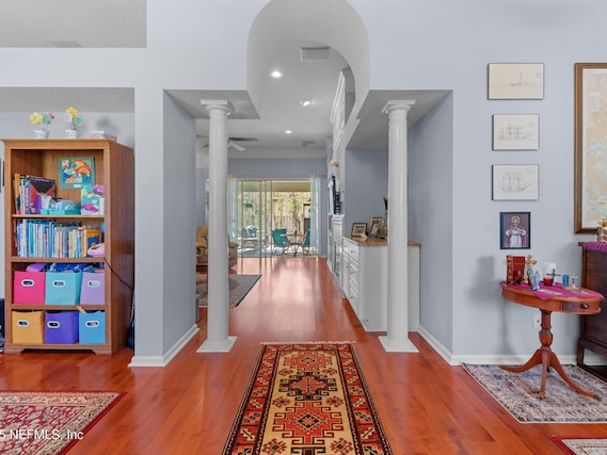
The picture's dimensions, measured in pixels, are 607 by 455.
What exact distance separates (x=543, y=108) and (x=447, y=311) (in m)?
1.85

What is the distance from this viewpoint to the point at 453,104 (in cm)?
266

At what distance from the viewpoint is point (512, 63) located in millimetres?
2637

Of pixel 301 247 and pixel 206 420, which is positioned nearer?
pixel 206 420

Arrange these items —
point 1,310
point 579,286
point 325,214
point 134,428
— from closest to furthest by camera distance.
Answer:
1. point 134,428
2. point 579,286
3. point 1,310
4. point 325,214

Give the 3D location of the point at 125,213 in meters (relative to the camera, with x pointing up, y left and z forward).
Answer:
(0.13, 1.65, 3.05)

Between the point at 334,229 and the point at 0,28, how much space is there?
5.36 metres

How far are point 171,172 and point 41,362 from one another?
6.28 ft

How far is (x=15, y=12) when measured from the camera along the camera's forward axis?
3.20m

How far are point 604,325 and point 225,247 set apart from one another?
311 centimetres

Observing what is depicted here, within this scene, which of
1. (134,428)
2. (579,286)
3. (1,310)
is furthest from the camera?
(1,310)

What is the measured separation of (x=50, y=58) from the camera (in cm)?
266

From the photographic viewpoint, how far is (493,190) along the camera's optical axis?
104 inches

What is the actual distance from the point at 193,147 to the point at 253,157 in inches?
245

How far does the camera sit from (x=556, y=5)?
8.48ft

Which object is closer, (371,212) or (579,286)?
(579,286)

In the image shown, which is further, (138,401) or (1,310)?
(1,310)

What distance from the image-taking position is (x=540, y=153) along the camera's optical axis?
2629 mm

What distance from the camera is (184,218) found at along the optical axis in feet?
10.4

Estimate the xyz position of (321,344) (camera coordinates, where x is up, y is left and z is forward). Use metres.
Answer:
(-1.10, -0.17, 3.06)

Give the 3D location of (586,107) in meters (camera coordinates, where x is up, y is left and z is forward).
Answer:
(0.97, -2.28, 2.60)

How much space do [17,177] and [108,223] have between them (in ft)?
3.11

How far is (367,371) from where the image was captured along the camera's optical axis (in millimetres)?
2531
